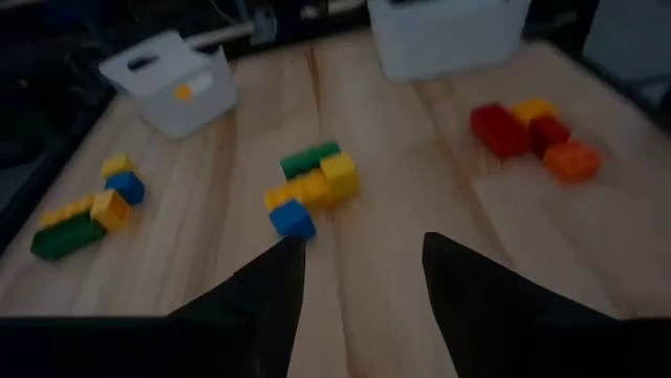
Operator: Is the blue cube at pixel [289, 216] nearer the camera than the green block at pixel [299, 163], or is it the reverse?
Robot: blue cube
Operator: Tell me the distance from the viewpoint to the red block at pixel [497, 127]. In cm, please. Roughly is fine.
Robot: 34
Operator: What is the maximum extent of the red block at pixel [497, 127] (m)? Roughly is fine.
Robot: 0.07
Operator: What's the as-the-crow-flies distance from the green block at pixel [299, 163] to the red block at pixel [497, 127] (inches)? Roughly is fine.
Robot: 8
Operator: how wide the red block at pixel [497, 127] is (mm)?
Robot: 40
